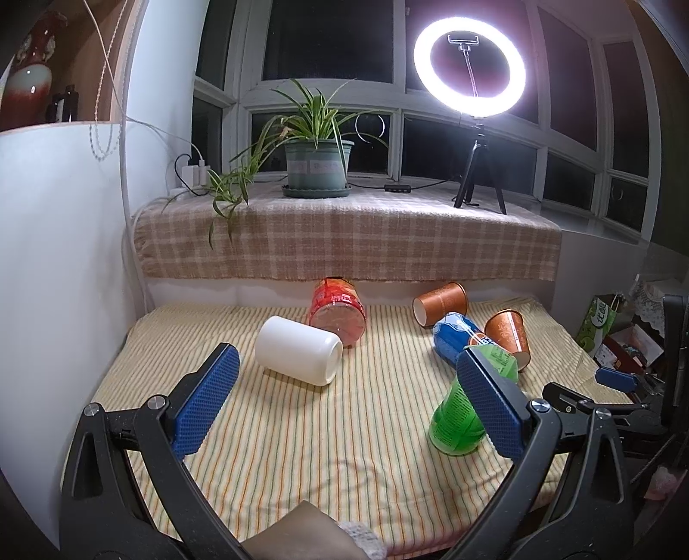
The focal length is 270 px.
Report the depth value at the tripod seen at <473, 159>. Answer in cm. Around 48.3 centimeters
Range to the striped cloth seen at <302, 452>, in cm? Around 23.2 centimeters
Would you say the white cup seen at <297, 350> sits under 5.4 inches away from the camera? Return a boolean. False
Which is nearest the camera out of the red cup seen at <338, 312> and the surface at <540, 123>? The red cup seen at <338, 312>
